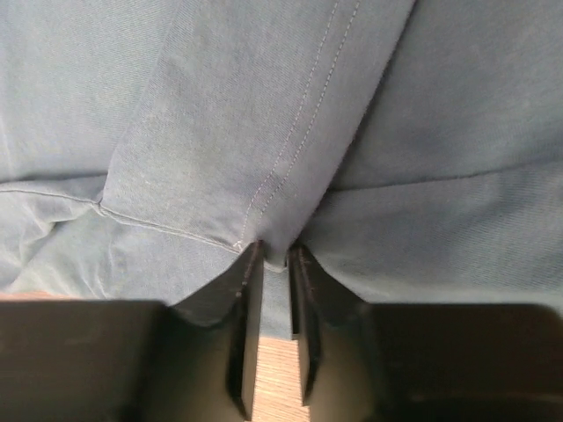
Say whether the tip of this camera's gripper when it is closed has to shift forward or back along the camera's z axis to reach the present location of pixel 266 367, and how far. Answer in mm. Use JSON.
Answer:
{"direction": "forward", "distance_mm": 65}

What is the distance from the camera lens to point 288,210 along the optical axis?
0.145 m

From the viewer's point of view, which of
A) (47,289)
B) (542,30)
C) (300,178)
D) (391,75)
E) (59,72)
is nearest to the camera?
(542,30)

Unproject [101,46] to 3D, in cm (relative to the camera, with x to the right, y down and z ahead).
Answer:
(-8.7, -7.9, 16.4)

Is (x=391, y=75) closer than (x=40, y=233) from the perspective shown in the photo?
Yes

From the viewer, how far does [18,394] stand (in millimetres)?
29

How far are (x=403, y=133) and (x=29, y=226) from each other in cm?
28.1

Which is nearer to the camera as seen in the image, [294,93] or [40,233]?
[294,93]

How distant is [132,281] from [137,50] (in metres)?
0.138

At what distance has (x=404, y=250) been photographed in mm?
128

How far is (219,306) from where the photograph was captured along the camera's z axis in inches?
3.07

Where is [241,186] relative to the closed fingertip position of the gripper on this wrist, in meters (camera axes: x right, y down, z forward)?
(-0.016, -0.029, 0.004)

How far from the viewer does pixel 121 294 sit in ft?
0.741

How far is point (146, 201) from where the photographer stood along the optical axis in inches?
6.81

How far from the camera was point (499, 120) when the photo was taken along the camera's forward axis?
0.100 metres

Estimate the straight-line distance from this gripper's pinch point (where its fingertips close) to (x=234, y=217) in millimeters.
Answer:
28

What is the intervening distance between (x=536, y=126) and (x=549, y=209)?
2.5 cm

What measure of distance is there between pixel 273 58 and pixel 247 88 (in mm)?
16

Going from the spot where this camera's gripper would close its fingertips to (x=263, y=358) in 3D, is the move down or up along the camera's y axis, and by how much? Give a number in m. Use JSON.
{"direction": "down", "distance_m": 0.073}

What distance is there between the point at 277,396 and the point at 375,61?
205mm

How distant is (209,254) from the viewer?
0.597ft

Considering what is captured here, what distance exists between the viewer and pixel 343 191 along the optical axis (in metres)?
0.134

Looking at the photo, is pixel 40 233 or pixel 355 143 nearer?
pixel 355 143

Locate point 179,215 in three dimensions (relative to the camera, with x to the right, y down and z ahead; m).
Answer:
(-0.052, 0.003, 0.172)

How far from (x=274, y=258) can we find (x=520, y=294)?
0.093m

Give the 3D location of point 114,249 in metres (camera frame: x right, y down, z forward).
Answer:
(-0.109, 0.025, 0.222)

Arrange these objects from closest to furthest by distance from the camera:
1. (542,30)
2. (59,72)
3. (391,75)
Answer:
(542,30) → (391,75) → (59,72)
